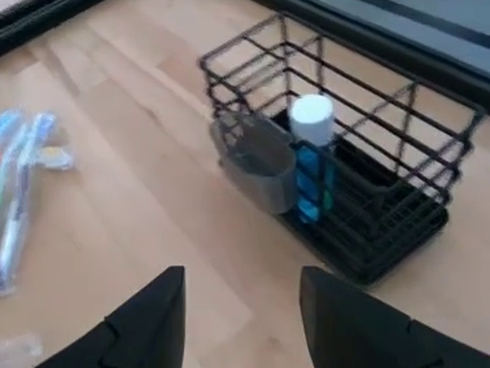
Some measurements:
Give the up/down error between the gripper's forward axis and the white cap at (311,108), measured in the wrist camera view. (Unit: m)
up by 0.029
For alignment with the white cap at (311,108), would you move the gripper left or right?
right
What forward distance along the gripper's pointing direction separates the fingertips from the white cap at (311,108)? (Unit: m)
0.133
